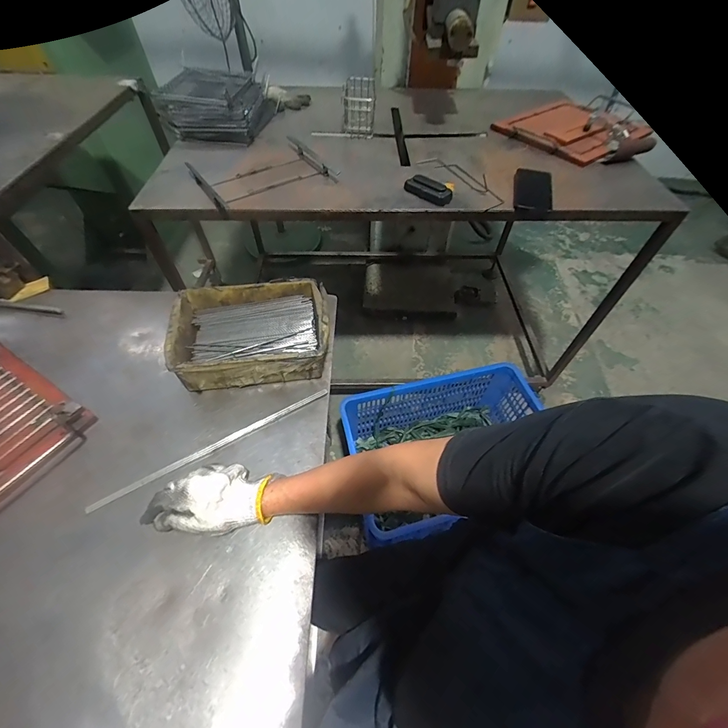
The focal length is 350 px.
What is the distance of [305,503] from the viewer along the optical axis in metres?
0.42

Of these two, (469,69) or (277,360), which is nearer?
(277,360)

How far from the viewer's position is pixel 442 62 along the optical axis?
1.14m

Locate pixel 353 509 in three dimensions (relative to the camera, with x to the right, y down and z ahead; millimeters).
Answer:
(-12, 170, 408)

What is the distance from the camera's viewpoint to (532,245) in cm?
185.4

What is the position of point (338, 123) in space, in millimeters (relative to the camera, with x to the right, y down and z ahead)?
(-72, -682, 991)

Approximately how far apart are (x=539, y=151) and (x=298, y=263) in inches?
42.78

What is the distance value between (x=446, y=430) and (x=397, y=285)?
2.946ft

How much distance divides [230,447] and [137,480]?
12.8cm

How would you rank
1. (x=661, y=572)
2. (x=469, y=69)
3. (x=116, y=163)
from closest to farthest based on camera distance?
1. (x=661, y=572)
2. (x=469, y=69)
3. (x=116, y=163)

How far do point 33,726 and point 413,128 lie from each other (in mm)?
1337

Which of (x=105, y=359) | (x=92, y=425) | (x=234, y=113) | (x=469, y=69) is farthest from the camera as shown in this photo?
(x=469, y=69)

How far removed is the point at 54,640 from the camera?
1.261 feet

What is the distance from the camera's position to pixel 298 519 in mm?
473

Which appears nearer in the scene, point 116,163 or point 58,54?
point 58,54

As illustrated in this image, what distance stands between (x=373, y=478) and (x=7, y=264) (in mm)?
837

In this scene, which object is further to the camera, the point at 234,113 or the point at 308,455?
the point at 234,113

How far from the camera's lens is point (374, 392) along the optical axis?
1.09 m

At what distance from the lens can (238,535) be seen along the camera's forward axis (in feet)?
1.52

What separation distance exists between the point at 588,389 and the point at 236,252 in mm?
1787

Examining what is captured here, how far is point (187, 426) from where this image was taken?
545mm

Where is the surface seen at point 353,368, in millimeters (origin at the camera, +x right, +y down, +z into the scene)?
(-44, 21, 1477)

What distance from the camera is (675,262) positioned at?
5.018 feet
